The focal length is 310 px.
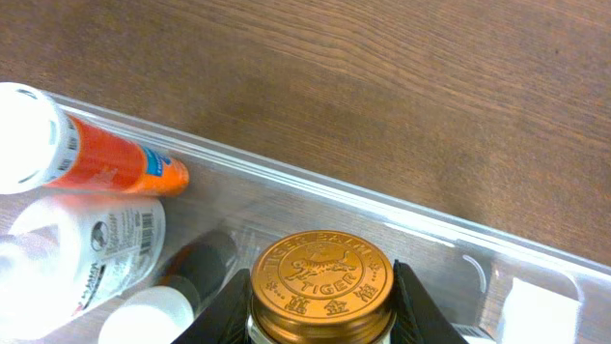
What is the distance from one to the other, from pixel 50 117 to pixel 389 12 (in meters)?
0.24

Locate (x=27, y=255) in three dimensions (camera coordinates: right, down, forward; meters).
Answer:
(-0.105, 0.031, 0.116)

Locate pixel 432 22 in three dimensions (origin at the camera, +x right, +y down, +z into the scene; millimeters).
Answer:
(103, -121, 253)

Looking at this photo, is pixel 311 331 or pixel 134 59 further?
pixel 134 59

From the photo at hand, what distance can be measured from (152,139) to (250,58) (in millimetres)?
96

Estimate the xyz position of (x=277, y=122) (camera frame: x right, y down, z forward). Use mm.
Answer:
(-21, -38, 239)

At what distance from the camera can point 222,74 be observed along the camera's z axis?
23.8 centimetres

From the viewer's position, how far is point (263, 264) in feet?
0.27

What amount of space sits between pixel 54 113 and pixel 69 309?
0.09m

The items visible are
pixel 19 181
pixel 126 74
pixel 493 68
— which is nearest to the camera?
pixel 19 181

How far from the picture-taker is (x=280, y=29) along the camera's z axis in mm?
244

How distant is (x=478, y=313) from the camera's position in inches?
9.39

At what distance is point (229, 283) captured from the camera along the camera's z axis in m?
0.08

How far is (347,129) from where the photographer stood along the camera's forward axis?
0.794 ft

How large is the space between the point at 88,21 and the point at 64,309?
0.695ft

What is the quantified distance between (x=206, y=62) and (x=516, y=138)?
0.830 feet

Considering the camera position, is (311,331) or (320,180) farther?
(320,180)

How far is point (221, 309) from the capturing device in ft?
0.22

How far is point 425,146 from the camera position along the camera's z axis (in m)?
0.24

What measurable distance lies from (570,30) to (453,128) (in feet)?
0.44

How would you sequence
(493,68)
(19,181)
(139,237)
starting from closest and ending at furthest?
1. (19,181)
2. (139,237)
3. (493,68)

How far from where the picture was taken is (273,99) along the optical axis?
240 mm

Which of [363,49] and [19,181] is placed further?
[363,49]
